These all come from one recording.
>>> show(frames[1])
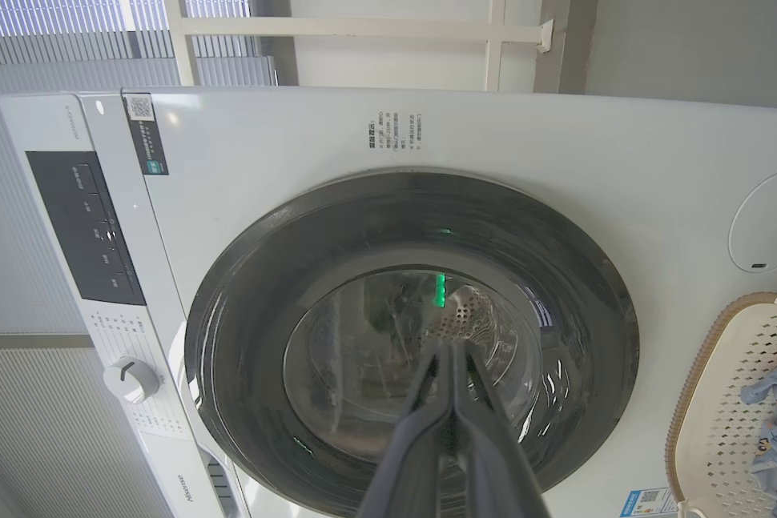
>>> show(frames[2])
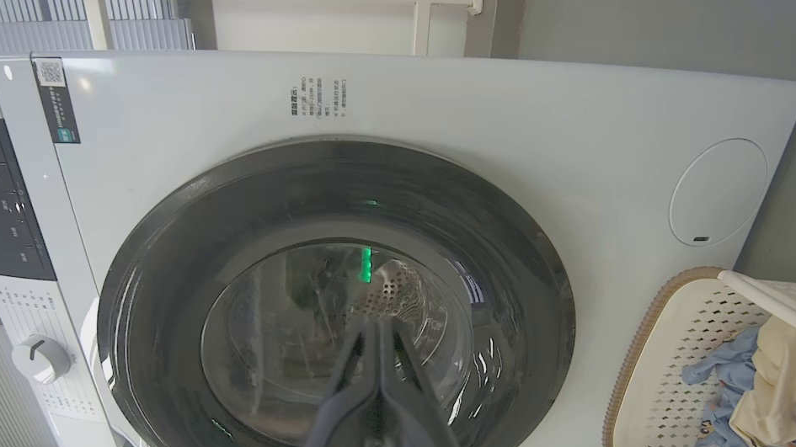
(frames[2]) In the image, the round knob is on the left.
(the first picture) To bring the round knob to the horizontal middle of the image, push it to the right.
